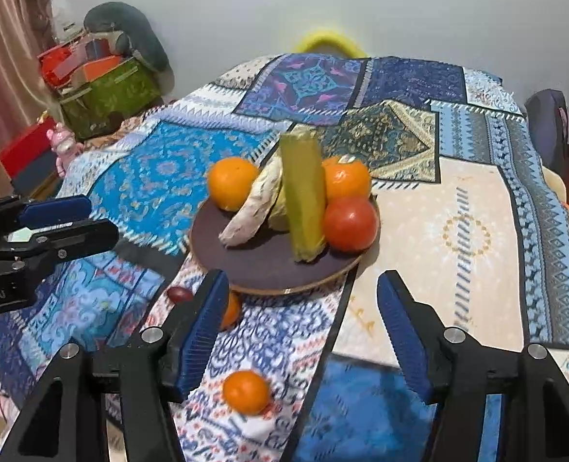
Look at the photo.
Q: So how far away from us is the spot at x=256, y=177 in this picture?
A) 12.3 cm
B) 32.2 cm
C) 19.9 cm
A: B
Q: Can you tell how far the spot at x=71, y=116 is from the camera?
A) 51.6 cm
B) 128.0 cm
C) 81.2 cm
D) 32.7 cm
A: B
Q: So how far is the spot at x=194, y=305 from the spot at x=457, y=27?
A) 141.2 cm
B) 90.8 cm
A: A
Q: Which of these is closer to the viewer: the spot at x=484, y=82 or the spot at x=124, y=110?
A) the spot at x=484, y=82
B) the spot at x=124, y=110
A: A
Q: distance the spot at x=124, y=110 and the spot at x=484, y=82
A) 78.5 cm
B) 155.2 cm
A: B
